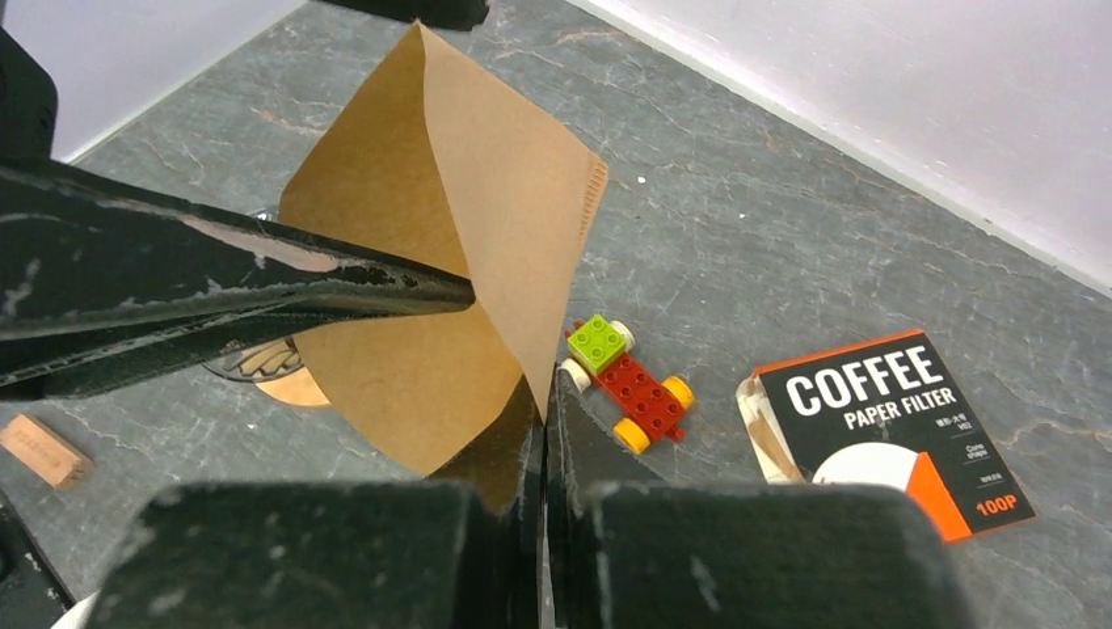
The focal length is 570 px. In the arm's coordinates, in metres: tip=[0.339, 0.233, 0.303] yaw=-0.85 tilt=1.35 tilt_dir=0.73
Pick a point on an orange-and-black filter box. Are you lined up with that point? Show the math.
Orange-and-black filter box: at (859, 416)
Where the gripper would land if lowered vertically: (547, 379)
Gap right in the image ≈ 0.198 m
Gap up in the image ≈ 0.055 m (measured in the arm's xy plane; from this camera angle, the point appears below the landing spot)
Image right, in the arm's axes = (cos(yaw), sin(yaw)) = (cos(-0.85), sin(-0.85)) = (0.660, -0.751)
Image up, in the arm's axes = (-sin(yaw), cos(yaw)) = (0.751, 0.660)
Move = gap right × image right + gap up × image up = 0.198 × (0.660, -0.751) + 0.055 × (0.751, 0.660) = (0.172, -0.112) m
Goal = tip + move = (0.339, 0.233) + (0.172, -0.112) = (0.511, 0.121) m
Length of the move = √(0.172² + (-0.112)²) = 0.205 m
Lined up (within 0.02 m)? 0.205 ≥ 0.02, so no
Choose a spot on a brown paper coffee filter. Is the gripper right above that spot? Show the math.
Brown paper coffee filter: at (391, 197)
Where the gripper would land if lowered vertically: (547, 379)
Gap right in the image ≈ -0.031 m
Gap up in the image ≈ 0.026 m
Image right, in the arm's axes = (cos(yaw), sin(yaw)) = (cos(-0.85), sin(-0.85)) = (0.660, -0.751)
Image up, in the arm's axes = (-sin(yaw), cos(yaw)) = (0.751, 0.660)
Move = gap right × image right + gap up × image up = -0.031 × (0.660, -0.751) + 0.026 × (0.751, 0.660) = (-0.001, 0.040) m
Goal = tip + move = (0.339, 0.233) + (-0.001, 0.040) = (0.338, 0.273) m
Length of the move = √((-0.001)² + 0.040²) = 0.040 m
Lined up (within 0.02 m)? 0.040 ≥ 0.02, so no
